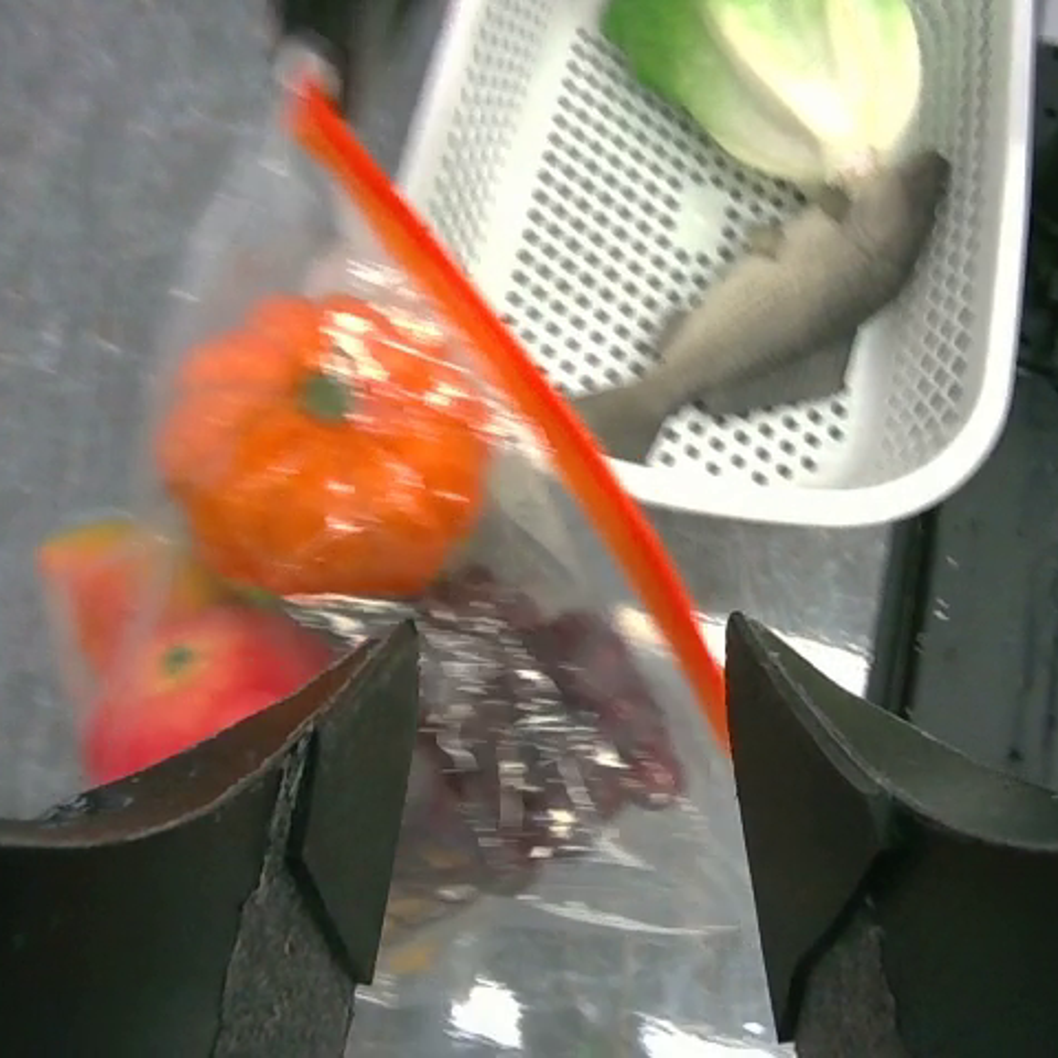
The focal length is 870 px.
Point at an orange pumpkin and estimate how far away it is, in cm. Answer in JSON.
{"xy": [325, 450], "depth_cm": 20.0}
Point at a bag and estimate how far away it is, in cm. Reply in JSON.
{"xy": [369, 463], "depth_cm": 20.1}
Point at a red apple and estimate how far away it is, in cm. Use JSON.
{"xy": [221, 662], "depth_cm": 23.7}
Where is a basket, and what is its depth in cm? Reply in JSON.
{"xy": [589, 208], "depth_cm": 43.0}
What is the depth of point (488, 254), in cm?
41.6
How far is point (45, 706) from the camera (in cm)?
35.7
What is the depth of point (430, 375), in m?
0.203
